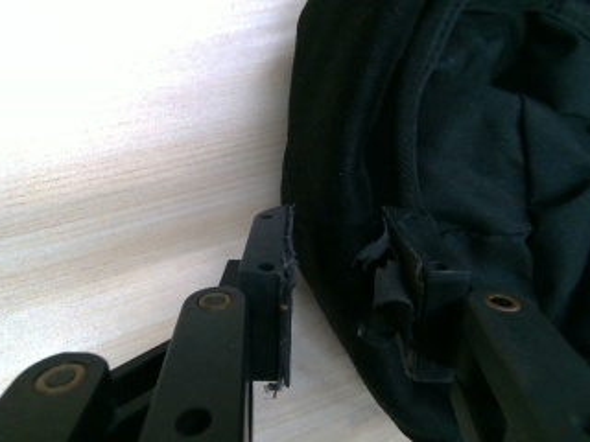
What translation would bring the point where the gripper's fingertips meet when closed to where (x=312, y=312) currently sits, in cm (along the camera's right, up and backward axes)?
(-0.5, -2.9, -4.6)

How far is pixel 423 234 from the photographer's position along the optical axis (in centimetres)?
9.0

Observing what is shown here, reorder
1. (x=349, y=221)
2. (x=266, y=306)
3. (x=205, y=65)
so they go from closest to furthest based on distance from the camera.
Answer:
(x=266, y=306) < (x=349, y=221) < (x=205, y=65)

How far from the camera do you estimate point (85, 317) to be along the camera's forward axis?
13.2 centimetres

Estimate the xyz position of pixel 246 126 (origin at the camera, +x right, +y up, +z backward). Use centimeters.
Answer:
(-1.8, 3.6, -15.0)

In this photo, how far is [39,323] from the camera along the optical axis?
128 millimetres

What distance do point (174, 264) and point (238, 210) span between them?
0.098 ft

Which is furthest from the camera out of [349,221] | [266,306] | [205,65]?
[205,65]

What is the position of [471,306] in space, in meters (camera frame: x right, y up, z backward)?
(0.031, -0.015, -0.069)

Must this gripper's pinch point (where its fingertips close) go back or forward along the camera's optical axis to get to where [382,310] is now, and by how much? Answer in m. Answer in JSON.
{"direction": "back", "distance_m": 0.030}

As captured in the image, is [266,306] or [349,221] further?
[349,221]

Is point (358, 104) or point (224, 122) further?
point (224, 122)

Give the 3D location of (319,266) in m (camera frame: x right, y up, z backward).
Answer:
(0.007, -0.013, -0.117)

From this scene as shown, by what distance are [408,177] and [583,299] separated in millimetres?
125

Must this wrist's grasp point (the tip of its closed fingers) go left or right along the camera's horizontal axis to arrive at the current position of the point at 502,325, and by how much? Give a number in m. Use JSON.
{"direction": "right", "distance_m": 0.022}

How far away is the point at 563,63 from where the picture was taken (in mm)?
187

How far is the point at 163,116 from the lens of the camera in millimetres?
140

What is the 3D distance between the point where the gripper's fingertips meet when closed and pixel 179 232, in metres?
0.060

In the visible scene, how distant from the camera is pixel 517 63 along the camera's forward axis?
0.189 meters

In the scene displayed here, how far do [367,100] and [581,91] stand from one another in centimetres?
14.8

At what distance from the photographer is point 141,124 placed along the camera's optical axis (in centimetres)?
13.8

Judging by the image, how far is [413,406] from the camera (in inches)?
4.47

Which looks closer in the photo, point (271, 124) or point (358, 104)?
point (358, 104)

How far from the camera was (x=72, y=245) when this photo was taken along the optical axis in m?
0.131

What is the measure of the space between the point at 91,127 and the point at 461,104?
0.472ft

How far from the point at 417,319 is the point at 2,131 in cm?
13.2

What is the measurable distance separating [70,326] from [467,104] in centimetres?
17.3
